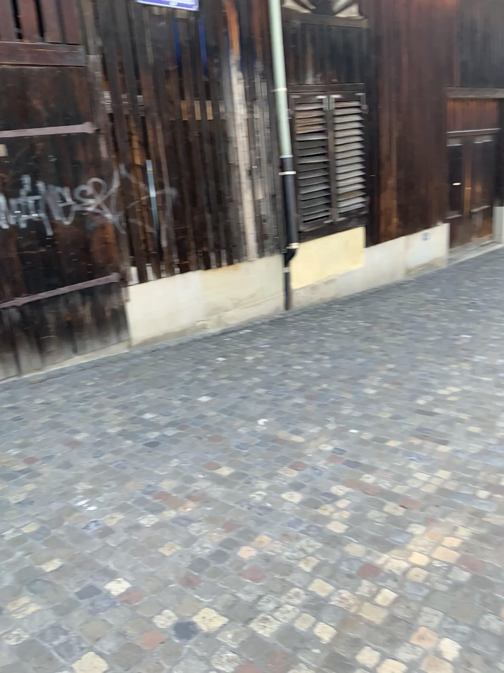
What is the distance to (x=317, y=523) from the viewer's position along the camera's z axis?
8.93ft

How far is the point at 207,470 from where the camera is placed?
3.29 meters

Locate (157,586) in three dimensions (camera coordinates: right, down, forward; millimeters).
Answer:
(-391, 1030, 2291)

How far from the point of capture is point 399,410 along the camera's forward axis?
13.6ft

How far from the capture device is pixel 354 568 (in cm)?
238

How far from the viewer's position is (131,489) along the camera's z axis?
10.1 feet

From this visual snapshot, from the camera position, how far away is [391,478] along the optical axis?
3.14 meters

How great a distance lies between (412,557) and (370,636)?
0.53 meters

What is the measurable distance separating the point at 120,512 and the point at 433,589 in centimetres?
153

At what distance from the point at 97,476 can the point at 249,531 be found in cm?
107

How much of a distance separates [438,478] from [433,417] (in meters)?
0.92

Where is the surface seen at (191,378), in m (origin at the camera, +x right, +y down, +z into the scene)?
(-0.55, 0.39, 4.97)

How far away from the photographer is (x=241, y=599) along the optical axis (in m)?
2.20

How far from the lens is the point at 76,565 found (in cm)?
244

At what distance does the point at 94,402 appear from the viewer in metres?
4.47

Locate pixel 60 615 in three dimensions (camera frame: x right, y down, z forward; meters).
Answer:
(-0.74, 1.07, 2.13)

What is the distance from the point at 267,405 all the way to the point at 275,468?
104 cm
